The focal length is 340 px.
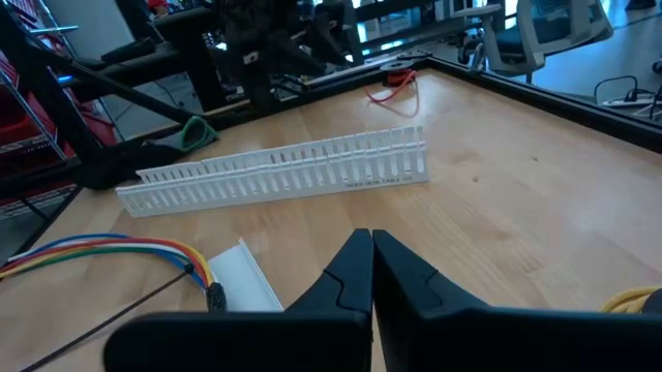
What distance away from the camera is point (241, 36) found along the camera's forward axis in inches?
16.89

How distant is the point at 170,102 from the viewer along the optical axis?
100.6 cm

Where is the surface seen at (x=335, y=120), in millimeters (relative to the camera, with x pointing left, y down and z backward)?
(-3, -121, -607)

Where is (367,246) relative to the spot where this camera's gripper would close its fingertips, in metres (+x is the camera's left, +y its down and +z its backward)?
(0.002, -0.003, 0.019)

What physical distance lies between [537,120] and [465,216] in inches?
8.88

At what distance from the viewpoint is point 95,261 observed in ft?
1.302

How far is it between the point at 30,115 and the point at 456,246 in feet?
8.049

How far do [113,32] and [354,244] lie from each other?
399.9 cm

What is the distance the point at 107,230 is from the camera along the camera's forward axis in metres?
0.452

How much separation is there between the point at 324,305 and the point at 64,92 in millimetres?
748

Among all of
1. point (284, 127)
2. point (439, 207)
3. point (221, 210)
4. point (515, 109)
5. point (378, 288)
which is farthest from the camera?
point (284, 127)

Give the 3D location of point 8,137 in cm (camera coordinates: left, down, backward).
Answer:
(196.7, -30.3, -202.0)

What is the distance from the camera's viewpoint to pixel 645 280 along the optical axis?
0.762 ft

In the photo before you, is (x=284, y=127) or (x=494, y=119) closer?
(x=494, y=119)

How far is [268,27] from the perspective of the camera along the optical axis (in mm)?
441

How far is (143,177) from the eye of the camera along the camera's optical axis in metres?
0.466

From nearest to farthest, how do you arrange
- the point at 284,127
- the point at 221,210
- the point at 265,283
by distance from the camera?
the point at 265,283 < the point at 221,210 < the point at 284,127

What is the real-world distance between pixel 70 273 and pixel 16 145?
234.4 centimetres

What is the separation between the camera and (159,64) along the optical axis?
95.6cm

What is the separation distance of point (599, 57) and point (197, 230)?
131.10 inches

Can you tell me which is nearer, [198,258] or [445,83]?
[198,258]

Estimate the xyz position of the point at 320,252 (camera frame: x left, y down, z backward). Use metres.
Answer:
(0.013, 0.063, -0.328)

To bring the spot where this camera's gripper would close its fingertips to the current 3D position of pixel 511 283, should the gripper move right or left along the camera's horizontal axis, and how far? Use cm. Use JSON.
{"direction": "right", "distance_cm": 12.3}

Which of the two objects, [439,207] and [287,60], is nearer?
[439,207]

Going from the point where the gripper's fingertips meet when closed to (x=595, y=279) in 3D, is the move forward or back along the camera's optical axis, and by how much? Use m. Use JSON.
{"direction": "forward", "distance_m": 0.131}

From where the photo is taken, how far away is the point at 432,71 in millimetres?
719

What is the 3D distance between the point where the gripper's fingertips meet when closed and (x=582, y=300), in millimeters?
210
